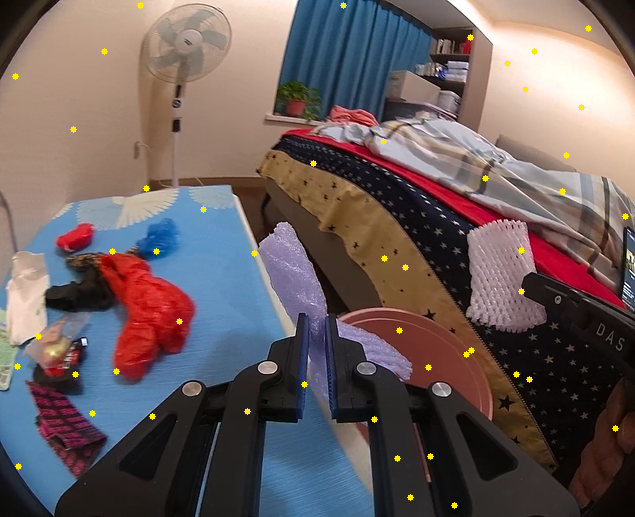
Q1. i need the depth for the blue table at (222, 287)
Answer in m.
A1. approx. 0.269 m

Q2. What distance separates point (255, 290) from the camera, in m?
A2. approx. 0.269 m

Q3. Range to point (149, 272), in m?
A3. approx. 0.203 m

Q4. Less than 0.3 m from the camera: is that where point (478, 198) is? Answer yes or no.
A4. no

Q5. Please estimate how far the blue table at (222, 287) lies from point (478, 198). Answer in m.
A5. approx. 0.425 m

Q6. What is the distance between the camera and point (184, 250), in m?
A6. approx. 0.315 m

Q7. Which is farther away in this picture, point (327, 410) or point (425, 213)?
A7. point (425, 213)

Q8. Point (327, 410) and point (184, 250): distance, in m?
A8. approx. 0.281 m

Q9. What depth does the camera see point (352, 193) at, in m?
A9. approx. 0.517 m

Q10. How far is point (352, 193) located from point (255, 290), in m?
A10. approx. 0.339 m

